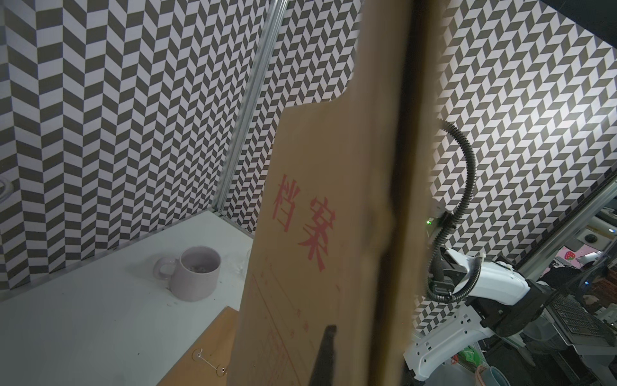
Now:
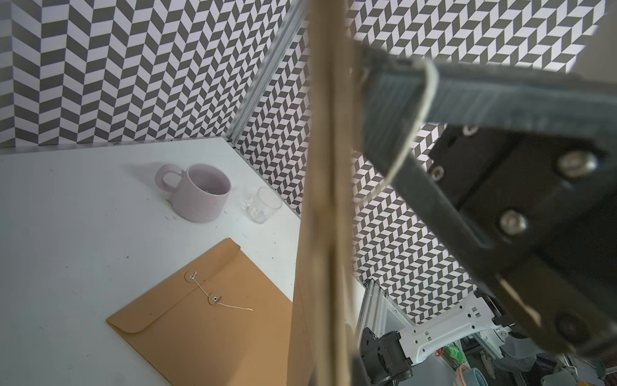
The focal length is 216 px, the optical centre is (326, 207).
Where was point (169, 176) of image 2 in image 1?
[165, 267]
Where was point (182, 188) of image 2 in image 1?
[178, 273]
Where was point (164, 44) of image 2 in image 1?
[143, 160]
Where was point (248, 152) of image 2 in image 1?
[235, 215]
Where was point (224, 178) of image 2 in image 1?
[214, 253]
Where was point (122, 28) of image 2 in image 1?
[108, 163]
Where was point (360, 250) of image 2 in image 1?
hidden
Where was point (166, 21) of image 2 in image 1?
[143, 143]
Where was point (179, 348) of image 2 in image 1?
out of view
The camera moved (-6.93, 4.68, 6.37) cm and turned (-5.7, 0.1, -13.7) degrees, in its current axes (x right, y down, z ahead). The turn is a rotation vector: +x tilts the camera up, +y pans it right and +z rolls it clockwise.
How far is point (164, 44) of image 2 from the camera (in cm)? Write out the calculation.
Same point in image 1: (143, 160)
Lens distortion: small, but non-square pixels can throw off triangulation
Depth by eye ≈ 41.8 cm
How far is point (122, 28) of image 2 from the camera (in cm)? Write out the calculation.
Same point in image 1: (108, 163)
Lens distortion: small, but non-square pixels can throw off triangulation
Depth by eye ≈ 35.7 cm
